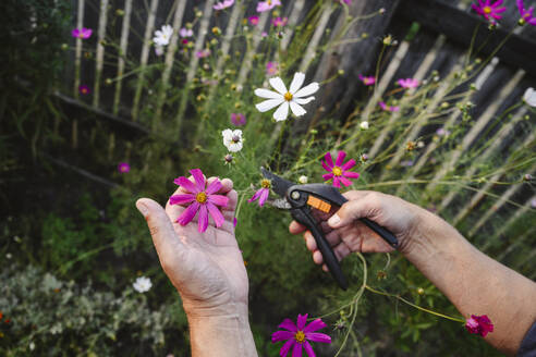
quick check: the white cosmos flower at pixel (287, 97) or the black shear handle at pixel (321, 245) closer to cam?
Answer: white cosmos flower
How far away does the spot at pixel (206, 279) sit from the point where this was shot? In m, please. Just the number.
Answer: 0.403
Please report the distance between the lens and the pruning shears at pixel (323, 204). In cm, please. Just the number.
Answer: 48.0
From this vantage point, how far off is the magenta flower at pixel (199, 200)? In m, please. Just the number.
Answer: 0.417
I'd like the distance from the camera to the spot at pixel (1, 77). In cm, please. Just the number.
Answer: 72.8
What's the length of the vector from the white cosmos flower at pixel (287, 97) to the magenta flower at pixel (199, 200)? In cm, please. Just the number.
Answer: 15.7
